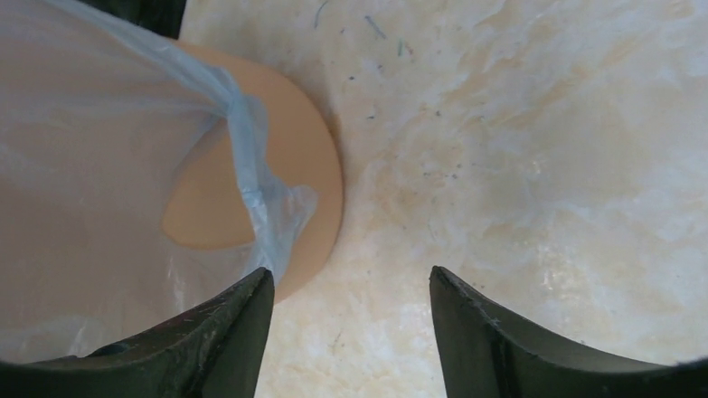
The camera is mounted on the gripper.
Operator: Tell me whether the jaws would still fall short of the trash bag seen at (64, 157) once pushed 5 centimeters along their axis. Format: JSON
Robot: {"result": false}
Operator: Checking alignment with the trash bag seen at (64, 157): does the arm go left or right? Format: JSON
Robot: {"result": "left"}
